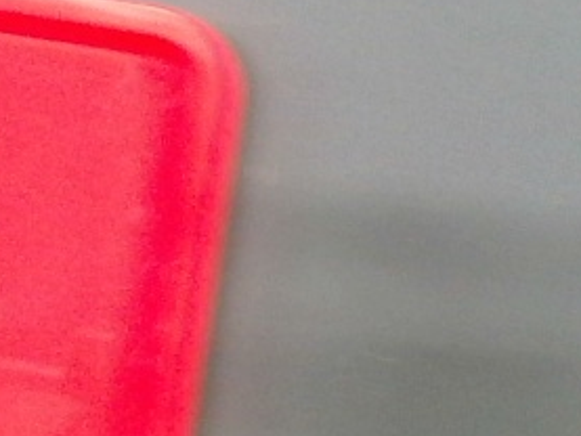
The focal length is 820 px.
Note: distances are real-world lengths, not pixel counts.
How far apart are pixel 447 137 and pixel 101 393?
220 millimetres

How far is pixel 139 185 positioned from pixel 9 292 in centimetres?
8.8

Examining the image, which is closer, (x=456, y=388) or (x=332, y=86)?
(x=332, y=86)

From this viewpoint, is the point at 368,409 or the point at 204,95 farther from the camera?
the point at 368,409

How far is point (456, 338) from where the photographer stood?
42.7 centimetres

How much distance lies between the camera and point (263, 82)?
388mm

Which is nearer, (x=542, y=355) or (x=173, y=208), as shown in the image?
(x=173, y=208)

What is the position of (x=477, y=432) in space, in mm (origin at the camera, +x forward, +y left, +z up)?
(441, -101, -117)

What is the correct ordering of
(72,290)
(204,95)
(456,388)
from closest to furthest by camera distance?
(204,95) → (72,290) → (456,388)

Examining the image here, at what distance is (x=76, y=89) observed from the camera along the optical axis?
382 mm

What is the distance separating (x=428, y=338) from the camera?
0.43 metres

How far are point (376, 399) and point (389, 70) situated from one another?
0.17 m

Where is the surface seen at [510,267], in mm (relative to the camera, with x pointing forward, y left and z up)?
(418, -111, -25)

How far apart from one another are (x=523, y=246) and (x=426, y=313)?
5.9 cm

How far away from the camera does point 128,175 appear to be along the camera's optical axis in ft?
1.29

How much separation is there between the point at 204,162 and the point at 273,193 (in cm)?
3.8

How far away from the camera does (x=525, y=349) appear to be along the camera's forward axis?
0.43 m

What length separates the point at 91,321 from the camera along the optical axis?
1.350 ft

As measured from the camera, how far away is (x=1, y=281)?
0.40 meters

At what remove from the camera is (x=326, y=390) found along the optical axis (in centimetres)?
43.0

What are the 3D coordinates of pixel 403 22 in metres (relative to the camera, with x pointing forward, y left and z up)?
(0.385, -0.052, 0.091)

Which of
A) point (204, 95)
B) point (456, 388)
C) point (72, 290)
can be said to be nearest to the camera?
point (204, 95)
